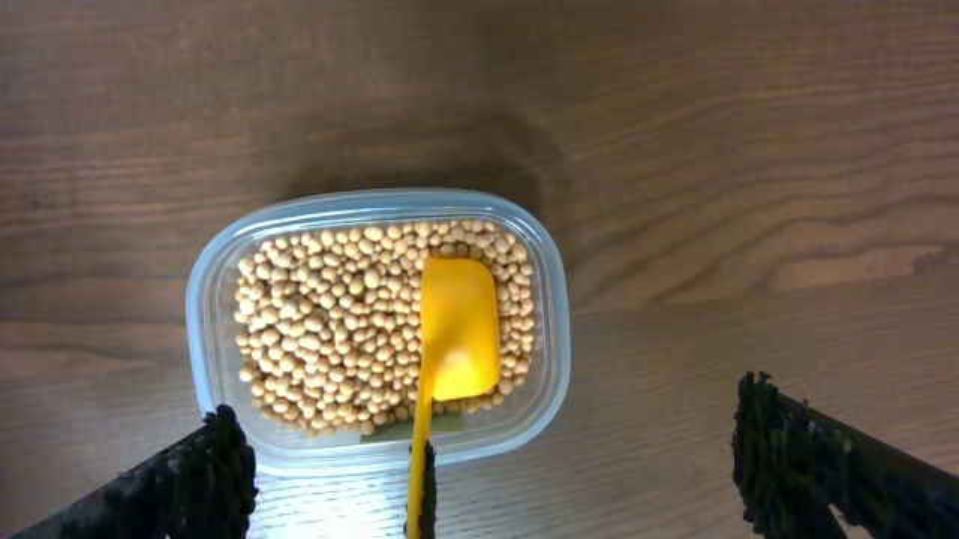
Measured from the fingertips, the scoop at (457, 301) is 11.8 cm away.
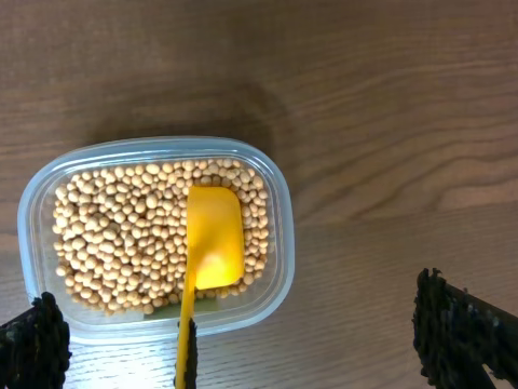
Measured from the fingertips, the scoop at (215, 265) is 11.4 cm away.
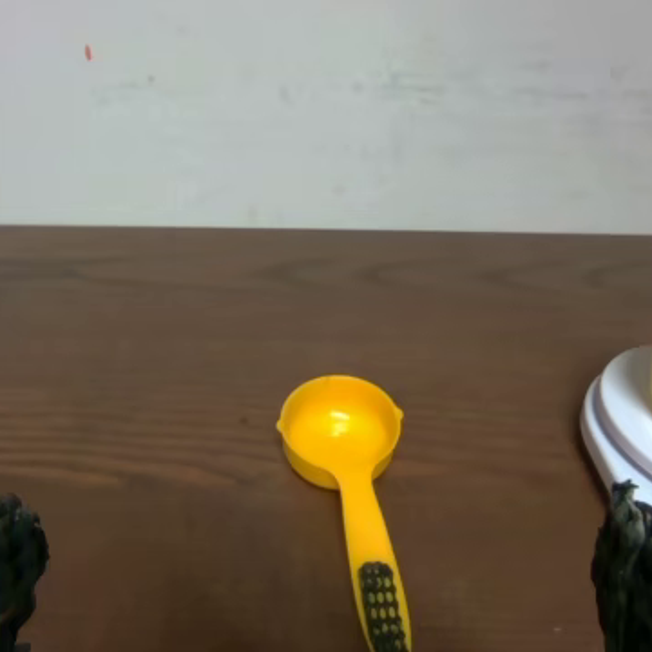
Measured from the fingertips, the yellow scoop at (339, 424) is 25.6 cm away.
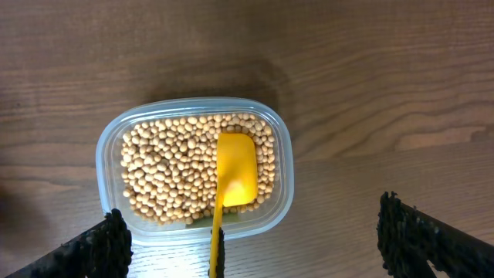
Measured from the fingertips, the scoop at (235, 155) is 11.8 cm away.
